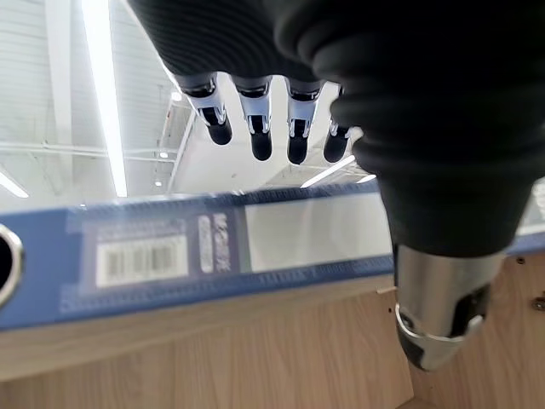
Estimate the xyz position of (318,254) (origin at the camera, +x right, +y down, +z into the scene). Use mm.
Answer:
(13, 11, 87)

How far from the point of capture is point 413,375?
582 mm

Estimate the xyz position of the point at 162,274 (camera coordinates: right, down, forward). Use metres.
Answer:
(-0.034, 0.016, 0.078)

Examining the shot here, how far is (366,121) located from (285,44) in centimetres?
2.5

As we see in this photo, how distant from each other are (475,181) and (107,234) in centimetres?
9.1

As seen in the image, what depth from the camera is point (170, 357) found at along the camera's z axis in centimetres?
43.0

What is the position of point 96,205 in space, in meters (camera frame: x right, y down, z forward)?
(-0.055, -0.004, 0.080)

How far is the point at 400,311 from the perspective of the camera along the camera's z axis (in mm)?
78

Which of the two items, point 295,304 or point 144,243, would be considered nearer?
point 144,243

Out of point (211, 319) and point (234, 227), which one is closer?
point (234, 227)

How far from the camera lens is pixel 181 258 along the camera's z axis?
0.080m

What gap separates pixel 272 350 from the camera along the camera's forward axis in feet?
1.592

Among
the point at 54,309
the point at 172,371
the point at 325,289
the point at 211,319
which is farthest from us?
the point at 172,371

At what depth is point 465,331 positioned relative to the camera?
0.227 feet

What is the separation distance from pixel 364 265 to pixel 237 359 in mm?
447

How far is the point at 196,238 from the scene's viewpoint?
0.082 m

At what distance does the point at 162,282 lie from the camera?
7.7 centimetres

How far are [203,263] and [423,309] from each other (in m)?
0.062

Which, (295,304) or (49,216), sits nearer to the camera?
(49,216)

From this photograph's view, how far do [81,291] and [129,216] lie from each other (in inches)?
0.94

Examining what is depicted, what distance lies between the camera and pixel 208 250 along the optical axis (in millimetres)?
81

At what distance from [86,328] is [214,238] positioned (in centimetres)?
6.0

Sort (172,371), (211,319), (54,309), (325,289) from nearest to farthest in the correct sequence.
(54,309), (211,319), (325,289), (172,371)
